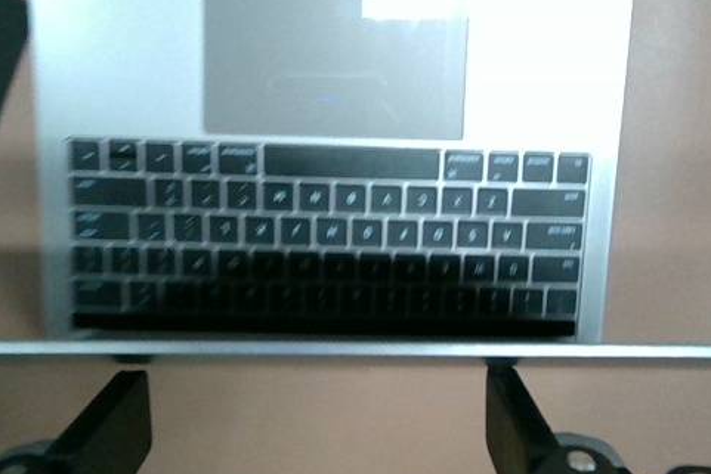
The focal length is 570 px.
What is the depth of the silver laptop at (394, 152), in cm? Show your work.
Real span ~ 30.2 cm
Opposite edges: (38, 143), (614, 159)
Span in pixels = sqrt((614 - 38)**2 + (159 - 143)**2) = 576 px
Depth = focal length * real span / span in pixels = 570 * 30.2 / 576 = 29.9 cm
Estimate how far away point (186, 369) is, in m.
0.32
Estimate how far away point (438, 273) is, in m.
0.31
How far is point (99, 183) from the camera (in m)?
0.30
